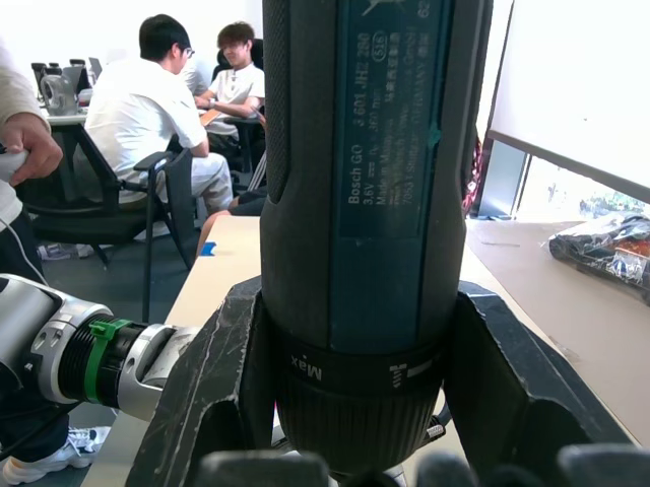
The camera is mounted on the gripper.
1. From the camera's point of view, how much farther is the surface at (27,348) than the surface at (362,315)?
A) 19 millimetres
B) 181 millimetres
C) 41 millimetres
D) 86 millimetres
B
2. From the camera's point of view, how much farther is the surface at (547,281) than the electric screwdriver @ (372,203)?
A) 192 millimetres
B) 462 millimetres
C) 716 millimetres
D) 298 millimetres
B
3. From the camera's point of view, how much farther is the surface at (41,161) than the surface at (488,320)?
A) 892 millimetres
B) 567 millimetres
B
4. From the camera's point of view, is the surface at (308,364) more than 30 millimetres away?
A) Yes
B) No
A
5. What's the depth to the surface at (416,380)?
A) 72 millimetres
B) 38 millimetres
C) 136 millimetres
A
